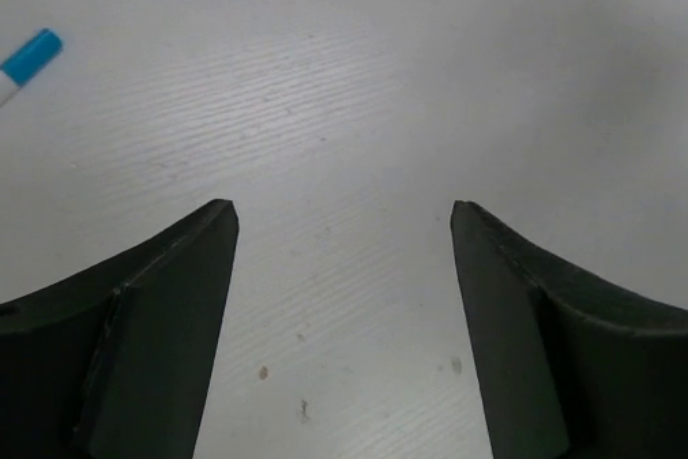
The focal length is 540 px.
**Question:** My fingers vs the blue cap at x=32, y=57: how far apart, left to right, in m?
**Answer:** Left: 0.153 m

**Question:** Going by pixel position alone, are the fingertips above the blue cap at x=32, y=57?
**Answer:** No

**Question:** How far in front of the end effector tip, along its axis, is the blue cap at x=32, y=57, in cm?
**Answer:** 11.4 cm

